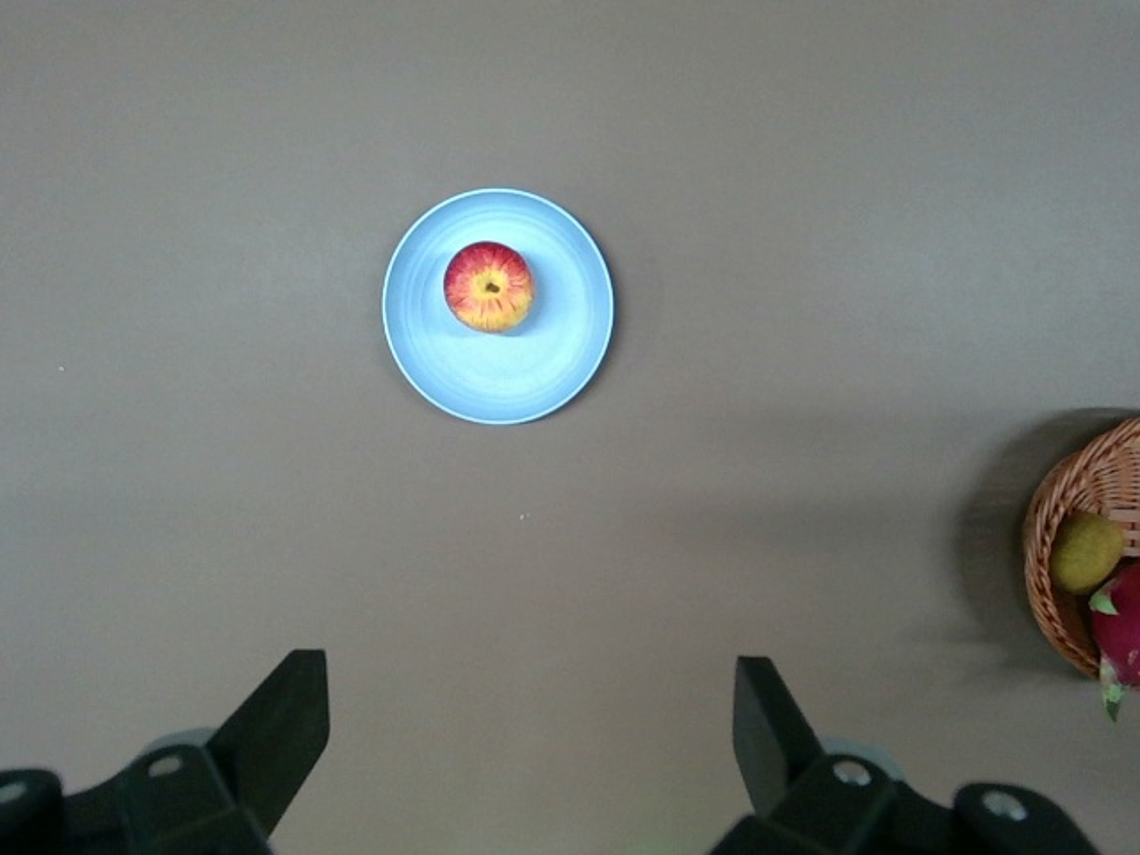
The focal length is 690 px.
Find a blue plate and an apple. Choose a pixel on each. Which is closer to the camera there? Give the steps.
Blue plate: pixel (492, 378), depth ≈ 61.8 cm
Apple: pixel (488, 284), depth ≈ 54.8 cm
Depths: 54.8 < 61.8
Closer to the camera: apple
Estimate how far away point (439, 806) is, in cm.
69.0
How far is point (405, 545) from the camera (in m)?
0.653
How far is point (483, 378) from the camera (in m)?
0.618
